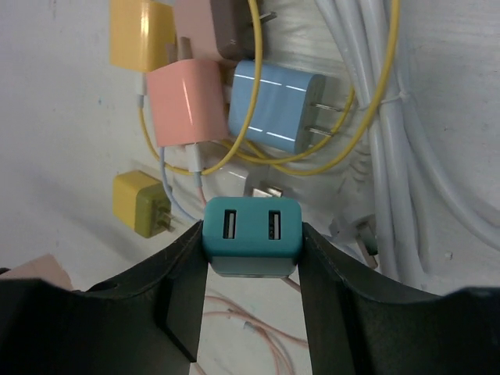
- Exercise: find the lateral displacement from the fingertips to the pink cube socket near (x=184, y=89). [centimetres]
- left by 3.3 centimetres
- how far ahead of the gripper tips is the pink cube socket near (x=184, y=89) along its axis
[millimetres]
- roughly 52 millimetres
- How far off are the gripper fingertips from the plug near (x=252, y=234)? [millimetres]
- roughly 24 millimetres
